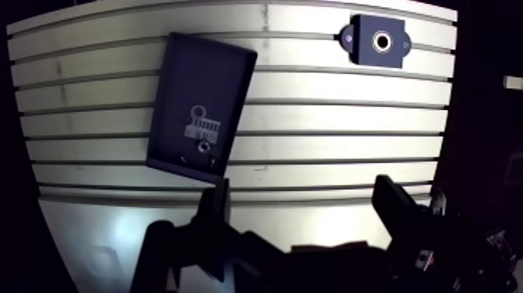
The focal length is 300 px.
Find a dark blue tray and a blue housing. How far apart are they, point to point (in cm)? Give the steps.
Dark blue tray: pixel (212, 72), depth ≈ 42.2 cm
Blue housing: pixel (377, 44), depth ≈ 38.4 cm
Gap in the image plane ≈ 24.1 cm
Depth gap = 42.2 - 38.4 = 3.8 cm
Total distance = √(gap in the image plane² + depth gap²) = √(24.1² + 3.8²) = 24.4 cm
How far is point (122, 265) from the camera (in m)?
0.56
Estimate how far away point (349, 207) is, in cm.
51.1
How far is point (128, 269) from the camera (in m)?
0.57
